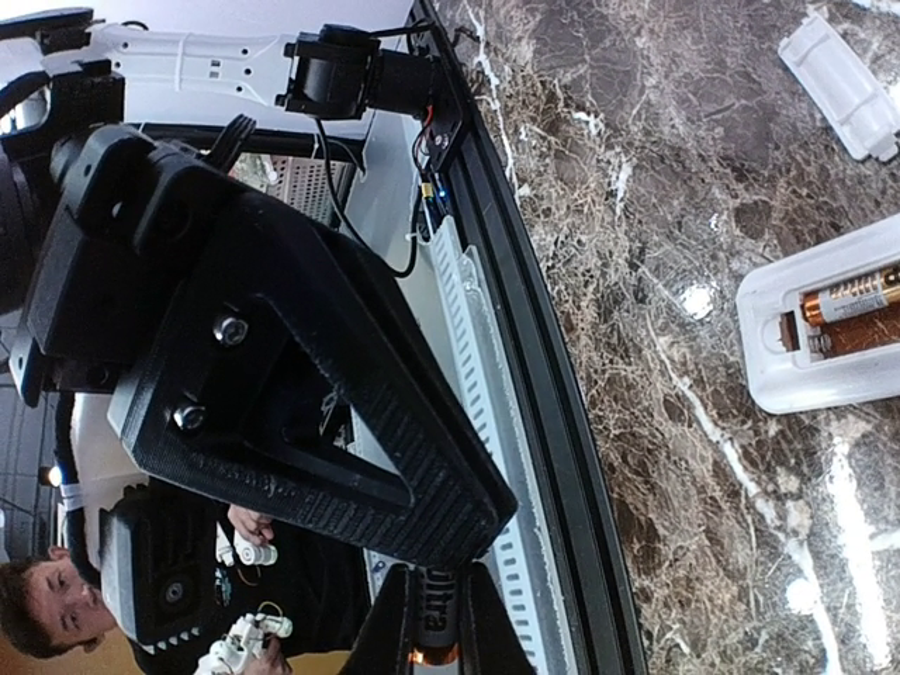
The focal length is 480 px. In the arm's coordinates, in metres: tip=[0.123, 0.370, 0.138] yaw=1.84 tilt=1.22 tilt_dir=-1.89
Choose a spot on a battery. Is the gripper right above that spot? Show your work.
Battery: pixel (841, 294)
Going straight down, the gripper lands at: (759, 492)
Gap right in the picture: about 0.042 m
Gap up in the picture: about 0.065 m
Picture right, in the arm's axes = (cos(yaw), sin(yaw)) = (cos(1.84), sin(1.84)) = (-0.266, 0.964)
Picture up, in the arm's axes = (-sin(yaw), cos(yaw)) = (-0.964, -0.266)
Move = gap right * picture right + gap up * picture up = 0.042 * (-0.266, 0.964) + 0.065 * (-0.964, -0.266) = (-0.074, 0.023) m
Goal = tip + move = (0.123, 0.370) + (-0.074, 0.023) = (0.049, 0.393) m
Distance to move = sqrt((-0.074)^2 + 0.023^2) = 0.077 m
Lined up (within 0.02 m)? 0.077 >= 0.02, so no
